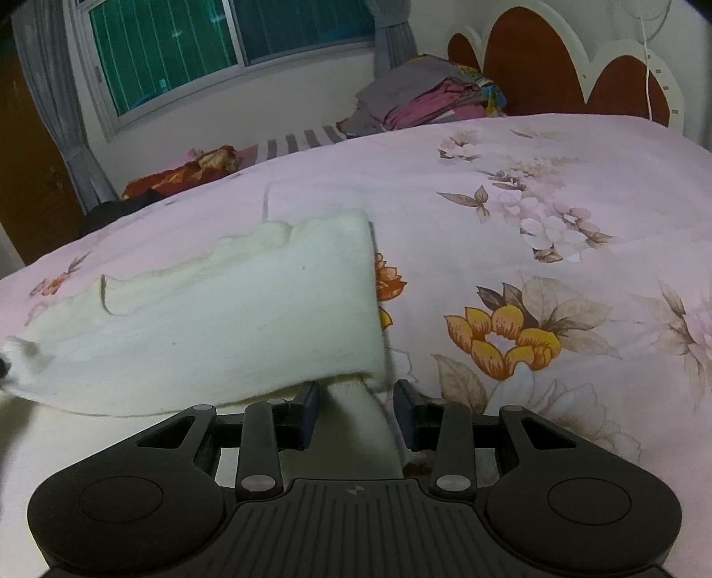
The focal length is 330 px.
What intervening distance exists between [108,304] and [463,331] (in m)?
0.30

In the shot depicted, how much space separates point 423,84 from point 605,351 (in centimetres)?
129.6

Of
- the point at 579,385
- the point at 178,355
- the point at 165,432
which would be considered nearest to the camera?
the point at 165,432

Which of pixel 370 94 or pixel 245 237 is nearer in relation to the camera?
pixel 245 237

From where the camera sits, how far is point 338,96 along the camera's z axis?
4.924 feet

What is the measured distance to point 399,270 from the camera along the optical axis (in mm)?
220

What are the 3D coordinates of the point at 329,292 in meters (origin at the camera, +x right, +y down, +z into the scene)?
(-0.017, -0.011, 0.208)

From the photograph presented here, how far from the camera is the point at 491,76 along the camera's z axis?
3.616ft

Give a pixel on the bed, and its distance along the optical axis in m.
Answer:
[556, 187], 0.270 m

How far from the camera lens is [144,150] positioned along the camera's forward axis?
4.591 feet

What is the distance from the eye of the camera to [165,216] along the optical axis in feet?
1.17

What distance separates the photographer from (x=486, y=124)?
16.42 inches

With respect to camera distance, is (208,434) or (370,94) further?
(370,94)

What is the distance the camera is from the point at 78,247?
1.244ft

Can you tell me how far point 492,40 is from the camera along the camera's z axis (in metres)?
0.97

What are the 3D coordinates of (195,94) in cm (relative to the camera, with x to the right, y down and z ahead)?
(-84.6, -112.6, 131.6)

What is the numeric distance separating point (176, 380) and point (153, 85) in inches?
74.54

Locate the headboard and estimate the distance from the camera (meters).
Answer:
[548,71], 0.797 meters

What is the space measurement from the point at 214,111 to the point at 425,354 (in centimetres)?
180.9
